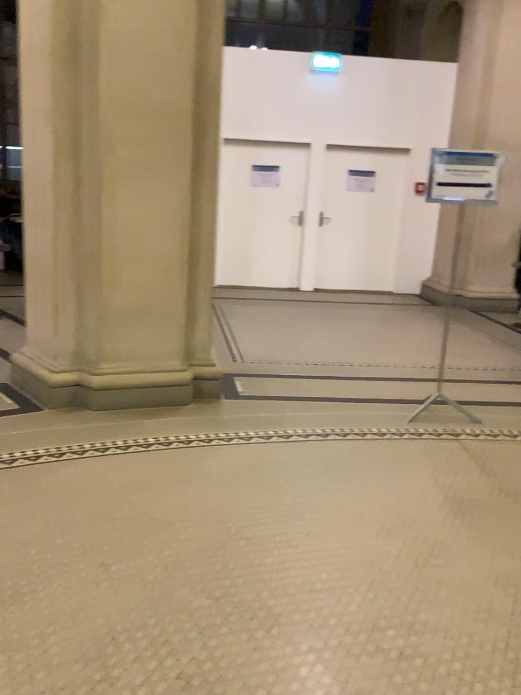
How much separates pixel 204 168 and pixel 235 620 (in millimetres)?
3184

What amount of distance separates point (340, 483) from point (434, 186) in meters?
2.14

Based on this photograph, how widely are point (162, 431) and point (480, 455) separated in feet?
6.19

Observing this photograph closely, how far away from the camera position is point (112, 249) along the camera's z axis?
4.68 meters

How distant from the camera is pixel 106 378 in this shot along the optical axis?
4.82 m

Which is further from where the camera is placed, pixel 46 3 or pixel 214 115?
pixel 214 115

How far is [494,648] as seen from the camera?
8.24ft

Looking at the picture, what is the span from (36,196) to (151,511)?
2.34 metres

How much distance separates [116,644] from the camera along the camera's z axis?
93.7 inches

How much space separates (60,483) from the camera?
3587mm

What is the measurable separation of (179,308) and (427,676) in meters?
3.08

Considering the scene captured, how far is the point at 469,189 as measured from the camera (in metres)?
4.81

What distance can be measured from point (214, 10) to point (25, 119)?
4.40 feet

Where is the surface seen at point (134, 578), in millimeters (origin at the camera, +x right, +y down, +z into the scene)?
(-482, 878, 2784)

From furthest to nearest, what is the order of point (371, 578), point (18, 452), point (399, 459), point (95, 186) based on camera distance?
point (95, 186) → point (399, 459) → point (18, 452) → point (371, 578)

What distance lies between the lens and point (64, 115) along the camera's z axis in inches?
178

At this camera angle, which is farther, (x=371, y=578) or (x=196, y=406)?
(x=196, y=406)

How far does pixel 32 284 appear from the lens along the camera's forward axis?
476 centimetres

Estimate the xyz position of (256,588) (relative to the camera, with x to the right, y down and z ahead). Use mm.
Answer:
(-16, 911, 2774)

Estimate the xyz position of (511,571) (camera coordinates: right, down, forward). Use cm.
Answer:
(103, 92, 304)

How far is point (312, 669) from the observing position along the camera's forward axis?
2.33 m

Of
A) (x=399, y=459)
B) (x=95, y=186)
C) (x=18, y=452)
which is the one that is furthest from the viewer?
(x=95, y=186)
